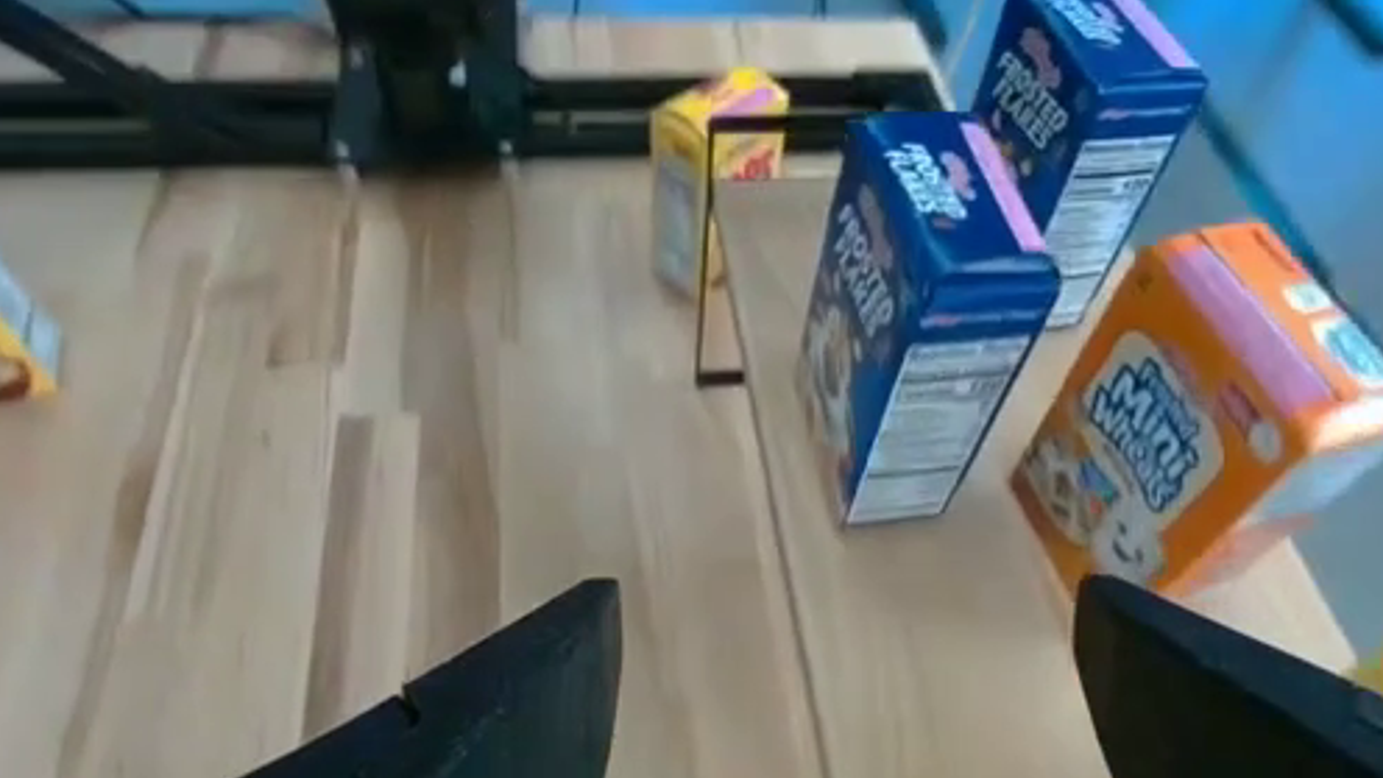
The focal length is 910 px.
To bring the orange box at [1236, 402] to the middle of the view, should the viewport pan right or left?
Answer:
right
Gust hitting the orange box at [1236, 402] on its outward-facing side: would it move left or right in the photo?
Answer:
left
